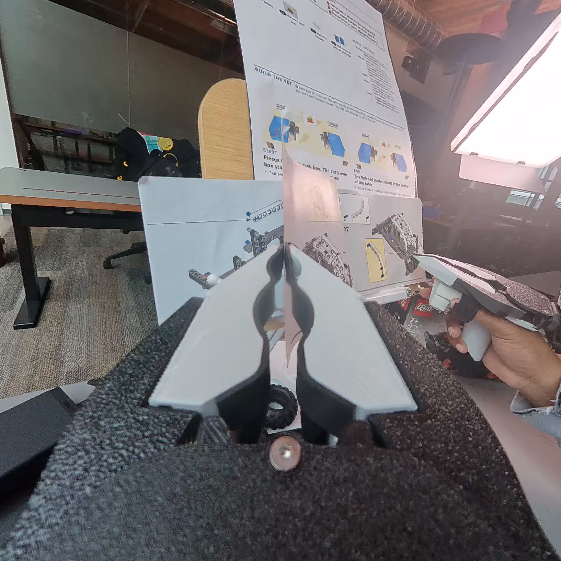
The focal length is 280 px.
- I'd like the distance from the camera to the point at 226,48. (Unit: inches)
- About 124.5 inches.
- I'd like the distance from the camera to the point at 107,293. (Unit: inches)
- About 71.5 inches.
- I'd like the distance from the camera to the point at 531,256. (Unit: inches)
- About 130.3 inches.
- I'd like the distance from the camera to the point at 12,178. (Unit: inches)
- About 52.8 inches.
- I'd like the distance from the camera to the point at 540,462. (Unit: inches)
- About 14.1 inches.
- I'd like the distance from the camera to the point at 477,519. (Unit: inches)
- About 1.7 inches.
